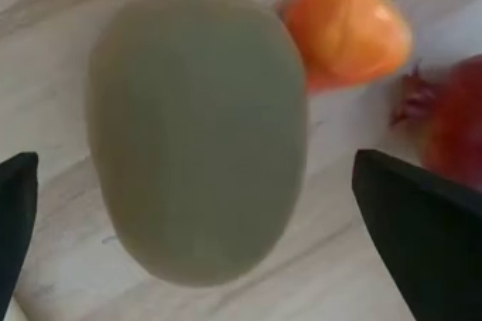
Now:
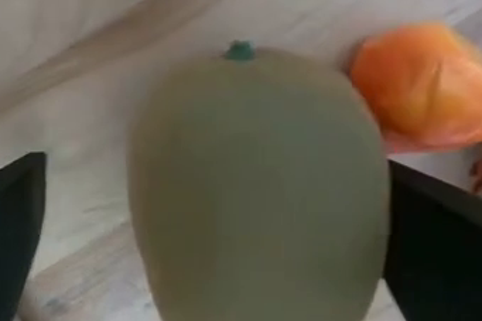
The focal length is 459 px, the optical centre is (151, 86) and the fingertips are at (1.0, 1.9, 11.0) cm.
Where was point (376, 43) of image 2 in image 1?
out of view
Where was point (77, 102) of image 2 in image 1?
[40, 44]
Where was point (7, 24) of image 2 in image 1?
out of view
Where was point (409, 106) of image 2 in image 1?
[328, 44]
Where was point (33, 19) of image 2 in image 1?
out of view
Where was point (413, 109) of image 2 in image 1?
[331, 46]
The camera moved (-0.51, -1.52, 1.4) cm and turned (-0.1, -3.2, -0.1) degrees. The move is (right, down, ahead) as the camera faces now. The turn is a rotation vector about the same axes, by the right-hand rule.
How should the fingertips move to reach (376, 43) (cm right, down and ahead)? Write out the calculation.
Same point in image 1: out of view, so can't triangulate
Depth ≈ 10.9 cm
Right of the camera = (x − centre x) × depth ÷ focal length = (376 − 151) × 10.9 ÷ 459 = 5.3 cm
Down from the camera = (y − centre y) × depth ÷ focal length = (43 − 86) × 10.9 ÷ 459 = -1.0 cm
Offset = (right, down, depth) − fingertips = (5.3, -1.0, 10.9) − (1.0, 1.9, 11.0) = (4.3, -2.9, -0.1) cm
Between the fingers? no
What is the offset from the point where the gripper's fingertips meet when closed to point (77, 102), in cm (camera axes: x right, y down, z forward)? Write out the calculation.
Same point in image 1: (40, 44)
Lens distortion: small
Without the rotation = (40, 44) rotated by (0.1, 3.2, 0.1) degrees = (67, 44)
Disparity in y = 44 − 102 = -58 px
Pixels from centre = 44 − 86 = -42 px
Depth = (focal length × move down − pixels from centre × move ahead) ÷ disparity = (459 × (-1.52) − (-42) × 1.4) ÷ (-58) = (-697.68 − (-58.8)) ÷ (-58) = -638.88 ÷ (-58) = 11.0 cm
Right of the camera = (x − centre x) × depth ÷ focal length = (77 − 151) × 11.0 ÷ 459 = -1.8 cm
Down from the camera = (y − centre y) × depth ÷ focal length = (102 − 86) × 11.0 ÷ 459 = 0.4 cm
Offset = (right, down, depth) − fingertips = (-1.8, 0.4, 11.0) − (1.0, 1.9, 11.0) = (-2.8, -1.5, 0.0) cm
Between the fingers? maybe
